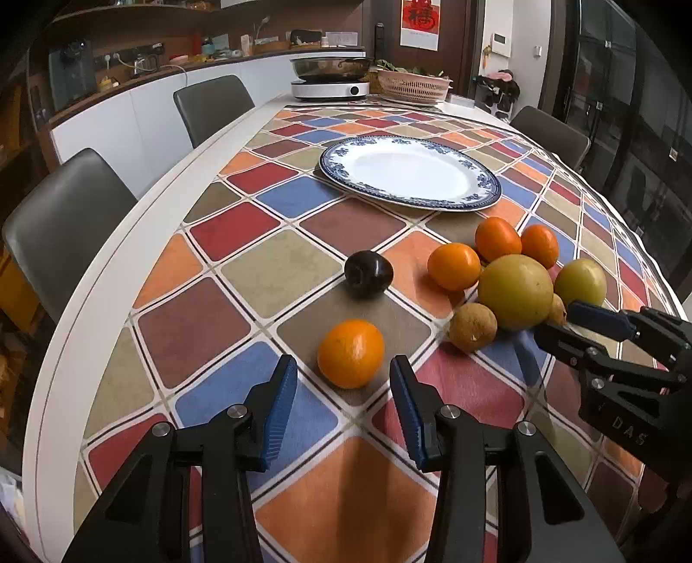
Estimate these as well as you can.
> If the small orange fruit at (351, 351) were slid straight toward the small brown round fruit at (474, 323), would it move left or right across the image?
Right
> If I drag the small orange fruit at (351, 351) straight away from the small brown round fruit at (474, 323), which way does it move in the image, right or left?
Left
